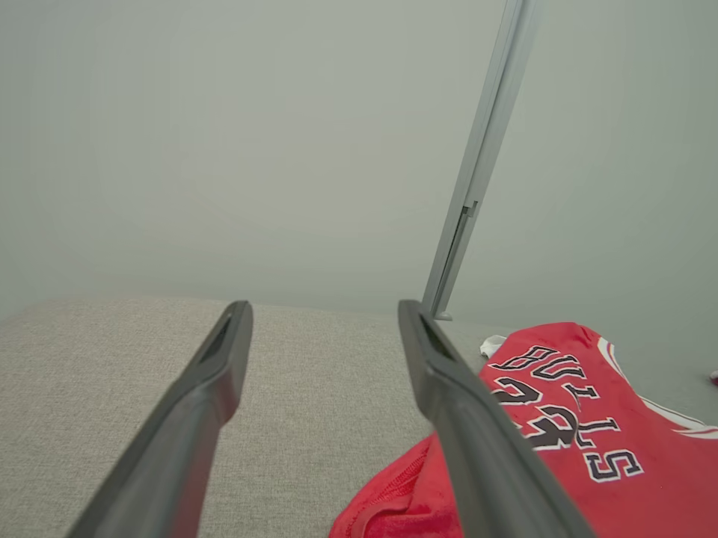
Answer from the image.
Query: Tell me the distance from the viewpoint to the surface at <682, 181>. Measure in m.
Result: 0.819 meters
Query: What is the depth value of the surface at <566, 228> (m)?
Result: 0.827 meters
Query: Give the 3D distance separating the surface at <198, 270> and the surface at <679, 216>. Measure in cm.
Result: 105.8 centimeters
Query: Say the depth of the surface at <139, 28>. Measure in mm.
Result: 565 millimeters
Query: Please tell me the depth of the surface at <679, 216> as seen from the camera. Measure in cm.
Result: 85.1 centimeters
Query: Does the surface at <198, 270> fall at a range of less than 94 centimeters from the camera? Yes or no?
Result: Yes
